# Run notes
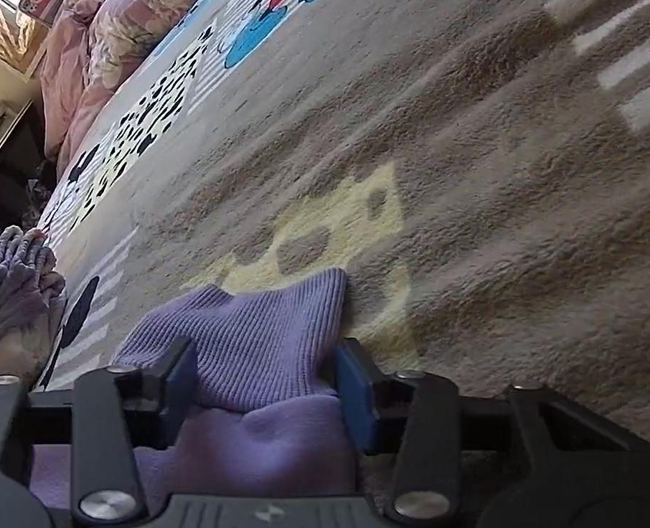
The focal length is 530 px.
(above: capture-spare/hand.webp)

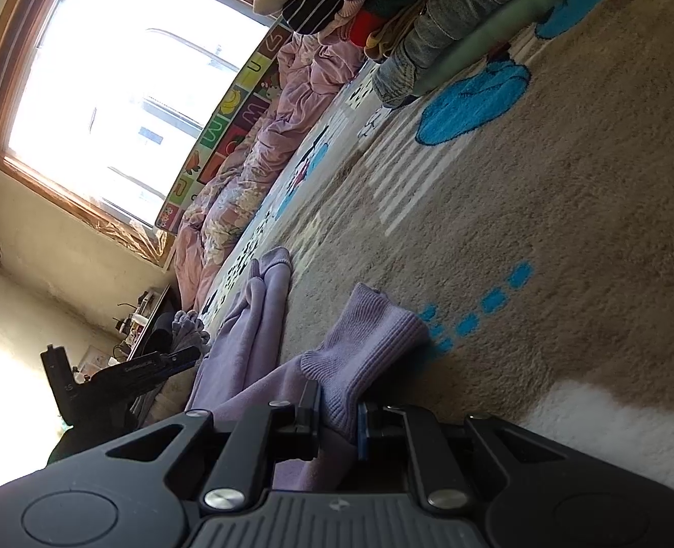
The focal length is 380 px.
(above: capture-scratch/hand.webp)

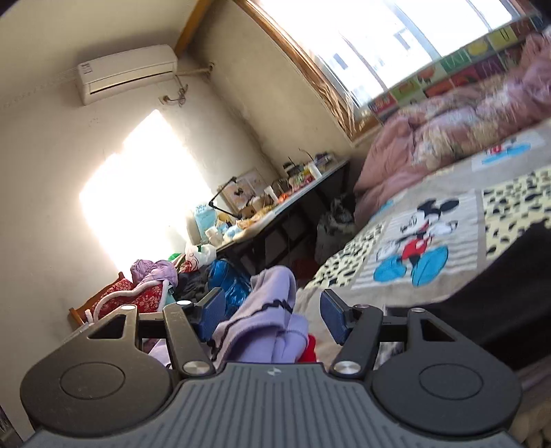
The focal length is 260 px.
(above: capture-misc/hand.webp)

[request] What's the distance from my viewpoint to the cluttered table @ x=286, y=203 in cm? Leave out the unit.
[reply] 125.1
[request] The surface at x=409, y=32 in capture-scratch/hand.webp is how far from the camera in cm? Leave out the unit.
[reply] 28.0
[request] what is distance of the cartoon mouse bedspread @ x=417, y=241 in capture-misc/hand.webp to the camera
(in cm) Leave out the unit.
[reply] 55.3
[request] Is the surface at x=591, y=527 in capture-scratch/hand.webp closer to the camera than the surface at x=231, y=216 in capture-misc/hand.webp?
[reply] yes
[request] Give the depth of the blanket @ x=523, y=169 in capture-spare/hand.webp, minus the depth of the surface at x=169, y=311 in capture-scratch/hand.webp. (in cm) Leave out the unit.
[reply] -197.7
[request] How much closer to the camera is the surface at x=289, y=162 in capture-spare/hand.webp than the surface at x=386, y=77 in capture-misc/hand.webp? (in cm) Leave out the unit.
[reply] 94.3
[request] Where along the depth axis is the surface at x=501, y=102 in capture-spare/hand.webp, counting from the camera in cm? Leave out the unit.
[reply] 17.3
